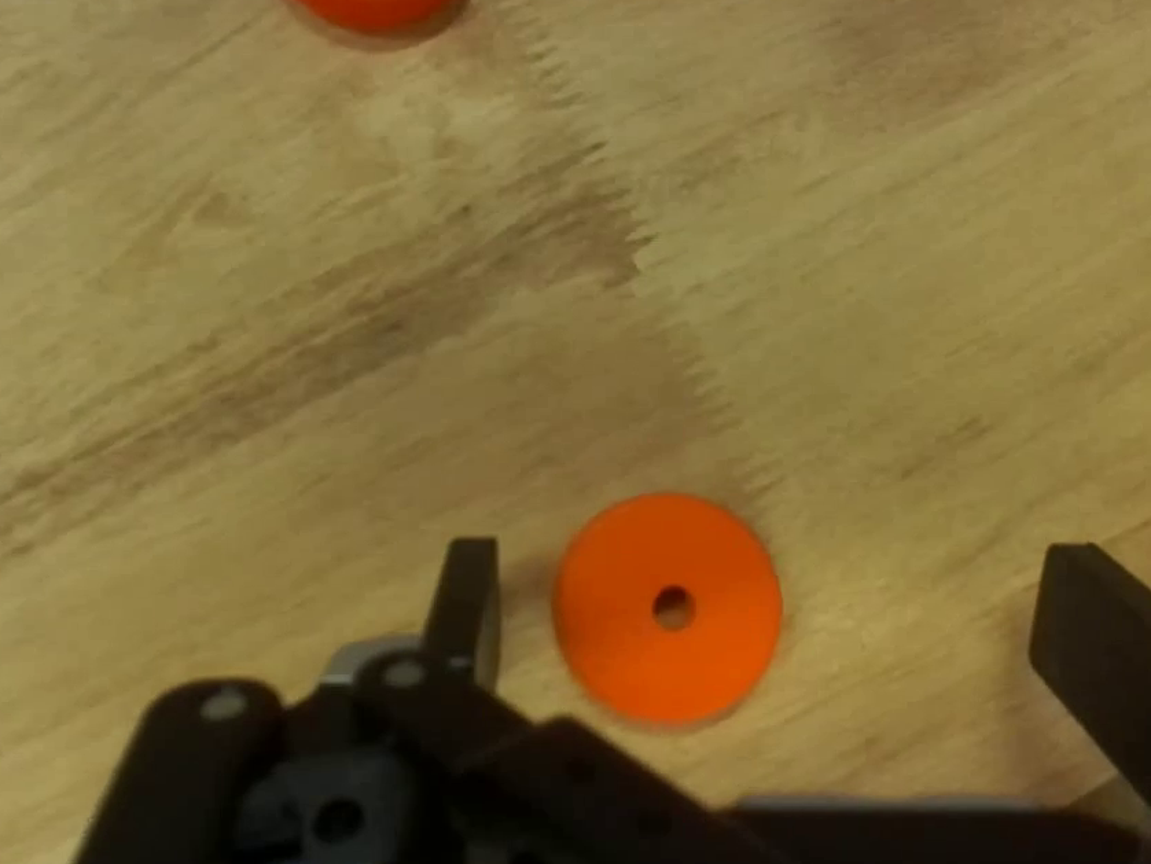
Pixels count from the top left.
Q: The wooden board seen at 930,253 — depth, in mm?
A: approx. 181 mm
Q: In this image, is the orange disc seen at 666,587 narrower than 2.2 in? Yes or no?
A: yes
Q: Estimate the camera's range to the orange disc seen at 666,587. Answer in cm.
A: approx. 16.6 cm
